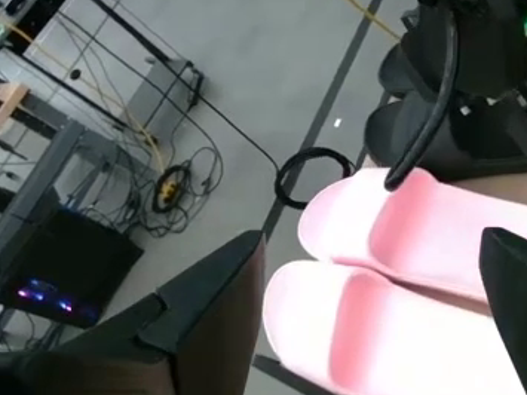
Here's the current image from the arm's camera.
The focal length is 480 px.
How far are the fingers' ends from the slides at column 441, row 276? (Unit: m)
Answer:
Approx. 0.285 m.
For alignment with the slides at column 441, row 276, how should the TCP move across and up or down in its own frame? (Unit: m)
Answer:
Right: 0.080 m, down: 0.157 m.
